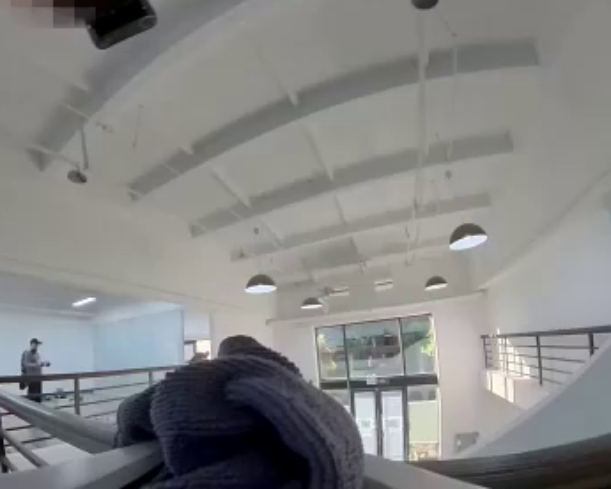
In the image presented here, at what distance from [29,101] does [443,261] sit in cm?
747.0

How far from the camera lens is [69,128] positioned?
198.8 cm

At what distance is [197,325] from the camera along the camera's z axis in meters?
5.498

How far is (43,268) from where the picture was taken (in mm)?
2051

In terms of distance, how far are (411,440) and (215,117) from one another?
25.831 feet

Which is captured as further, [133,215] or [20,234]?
[133,215]

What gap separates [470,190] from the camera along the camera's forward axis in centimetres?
436.3

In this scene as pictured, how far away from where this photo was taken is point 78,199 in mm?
2663

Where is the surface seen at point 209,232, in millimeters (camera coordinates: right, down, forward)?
(-1635, -245, 4528)

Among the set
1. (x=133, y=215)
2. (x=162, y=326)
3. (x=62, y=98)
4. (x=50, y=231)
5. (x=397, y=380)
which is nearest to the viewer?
(x=62, y=98)

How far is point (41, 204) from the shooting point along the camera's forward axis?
85.46 inches

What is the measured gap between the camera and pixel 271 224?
16.008 ft

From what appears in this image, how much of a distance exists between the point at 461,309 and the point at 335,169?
15.294 ft

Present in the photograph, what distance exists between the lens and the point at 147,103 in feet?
7.736

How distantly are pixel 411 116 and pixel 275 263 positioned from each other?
13.528 ft

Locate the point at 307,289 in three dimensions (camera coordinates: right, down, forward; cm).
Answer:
(6.7, 118.8, 719.4)

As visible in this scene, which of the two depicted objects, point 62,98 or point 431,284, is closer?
point 62,98
